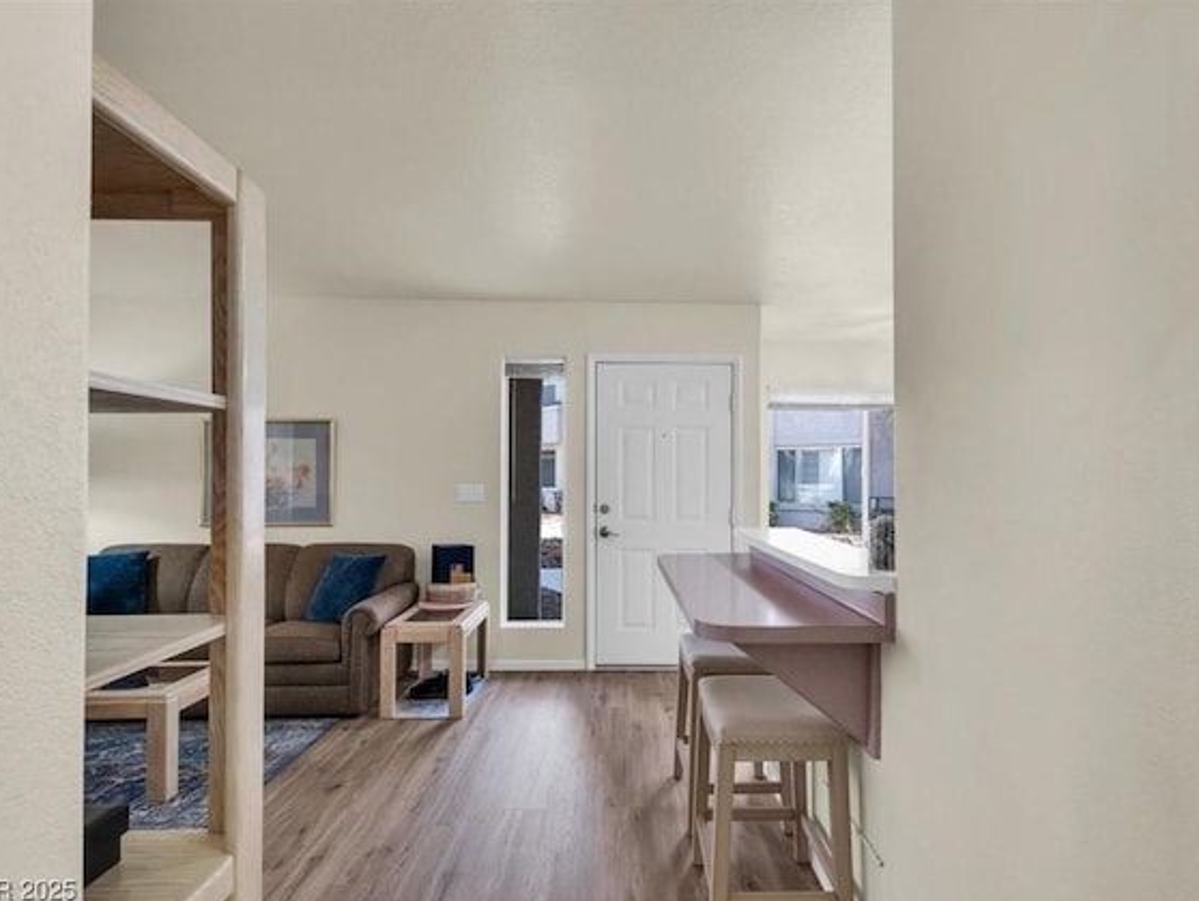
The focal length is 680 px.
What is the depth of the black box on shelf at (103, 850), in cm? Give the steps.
Edges: (87, 804), (87, 887)
Actual size ≈ 12.2 cm
Apparent size = 887 - 804 = 83 px
Depth = focal length × actual size / apparent size = 680 × 12.2 / 83 = 100.0 cm
